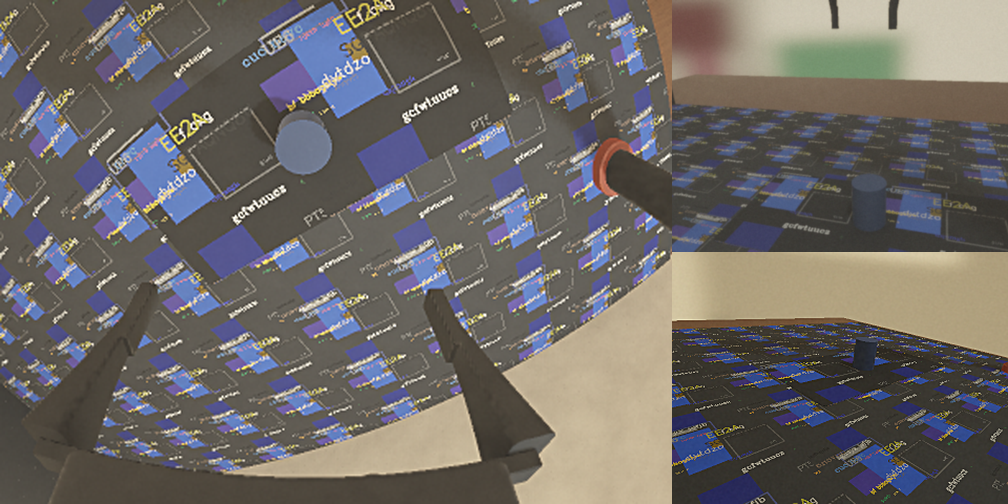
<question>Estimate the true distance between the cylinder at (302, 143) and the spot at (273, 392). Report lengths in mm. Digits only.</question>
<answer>469</answer>
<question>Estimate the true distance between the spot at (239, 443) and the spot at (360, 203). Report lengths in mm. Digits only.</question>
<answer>608</answer>
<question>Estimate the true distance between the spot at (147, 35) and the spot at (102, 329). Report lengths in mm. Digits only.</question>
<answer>470</answer>
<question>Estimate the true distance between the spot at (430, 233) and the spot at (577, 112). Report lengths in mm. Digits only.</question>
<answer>287</answer>
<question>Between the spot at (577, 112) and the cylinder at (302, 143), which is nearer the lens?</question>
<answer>cylinder at (302, 143)</answer>
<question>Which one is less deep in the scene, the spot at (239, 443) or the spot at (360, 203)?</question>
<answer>spot at (360, 203)</answer>
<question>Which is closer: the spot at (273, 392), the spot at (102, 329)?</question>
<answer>spot at (102, 329)</answer>
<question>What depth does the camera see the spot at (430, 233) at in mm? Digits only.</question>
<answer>479</answer>
